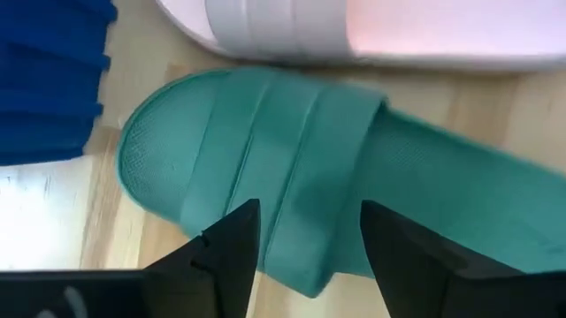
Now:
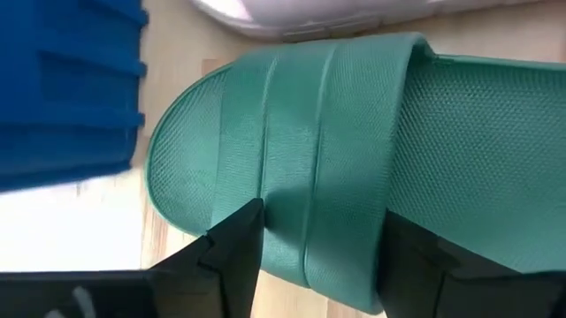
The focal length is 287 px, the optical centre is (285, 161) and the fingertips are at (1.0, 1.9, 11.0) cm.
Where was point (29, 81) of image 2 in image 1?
out of view
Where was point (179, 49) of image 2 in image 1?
[145, 49]
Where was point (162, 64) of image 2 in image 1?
[126, 60]
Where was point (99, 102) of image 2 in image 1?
[60, 91]
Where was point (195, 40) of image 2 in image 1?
[162, 44]
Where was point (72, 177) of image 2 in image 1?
[23, 161]
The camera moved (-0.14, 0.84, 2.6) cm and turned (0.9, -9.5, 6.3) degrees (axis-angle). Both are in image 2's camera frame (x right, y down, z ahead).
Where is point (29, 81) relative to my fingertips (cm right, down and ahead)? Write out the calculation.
Same point in image 1: out of view, so can't triangulate
Estimated depth ≈ 12.5 cm
Right of the camera ≈ -11.3 cm
Down from the camera ≈ -3.5 cm
From the fingertips = (right, down, depth) - fingertips = (-11.3, -3.5, 12.5) - (1.0, 1.9, 11.0) = (-12.3, -5.4, 1.5) cm
Between the fingers? no
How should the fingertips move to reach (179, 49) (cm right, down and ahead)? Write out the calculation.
Same point in image 1: (145, 49)
Lens distortion: small
Corrected for the turn = (145, 49) rotated by (-0.9, 9.5, -6.3) degrees = (190, 74)
Shift in y = 74 - 49 = 25 px
Pixels from centre = 74 - 161 = -87 px
Depth = (focal length × move down - pixels from centre × move ahead) / shift = (287 × 0.84 - (-87) × 2.6) / 25 = (241.08 - (-226.2)) / 25 = 467.28 / 25 = 18.7 cm
Right of the camera = (x - centre x) × depth / focal length = (179 - 285) × 18.7 / 287 = -6.9 cm
Down from the camera = (y - centre y) × depth / focal length = (49 - 161) × 18.7 / 287 = -7.3 cm
From the fingertips = (right, down, depth) - fingertips = (-6.9, -7.3, 18.7) - (1.0, 1.9, 11.0) = (-7.9, -9.2, 7.7) cm
Between the fingers? no
